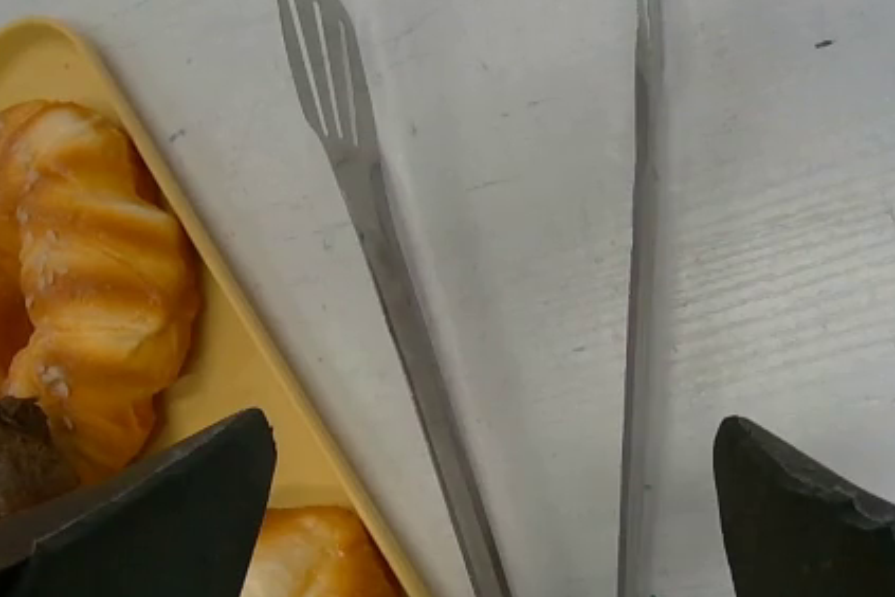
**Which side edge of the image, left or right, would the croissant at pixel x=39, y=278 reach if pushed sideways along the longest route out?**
right

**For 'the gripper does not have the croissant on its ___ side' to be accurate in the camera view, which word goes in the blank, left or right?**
right

